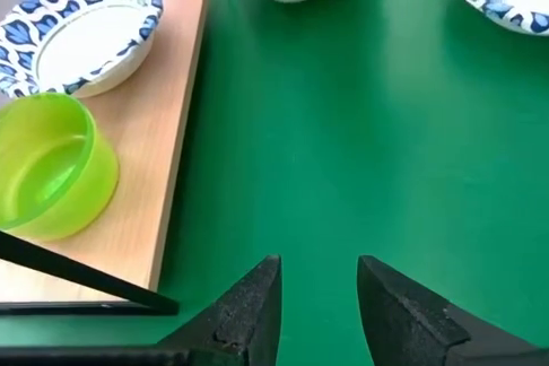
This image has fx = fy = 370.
Operator: How far must the arm move sideways so the gripper is aligned with the patterned bowl seen at (x=69, y=45)? No need to be exact.
Robot: 24 cm left.
Operator: Ignoring left-right and up-down, how far ahead of the fingers along the approach axis is the patterned bowl seen at (x=69, y=45)? No need to be exact.
Robot: It's 32 cm.
